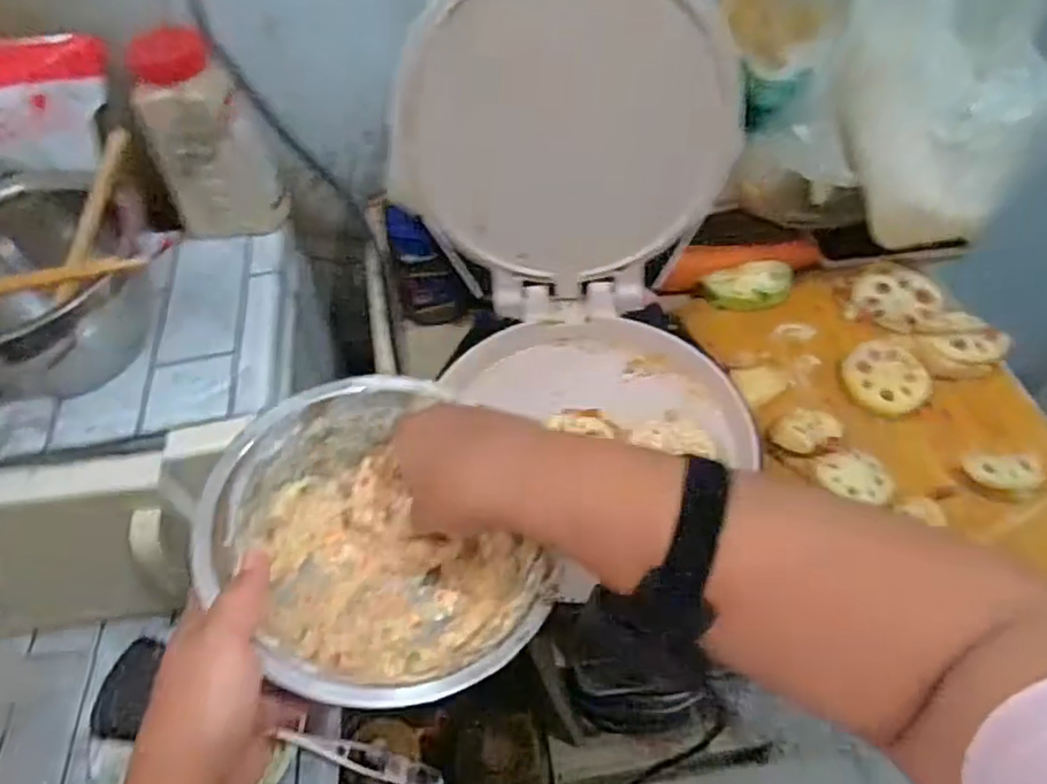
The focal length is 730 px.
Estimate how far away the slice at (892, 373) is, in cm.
66.1
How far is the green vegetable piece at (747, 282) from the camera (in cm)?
74.5
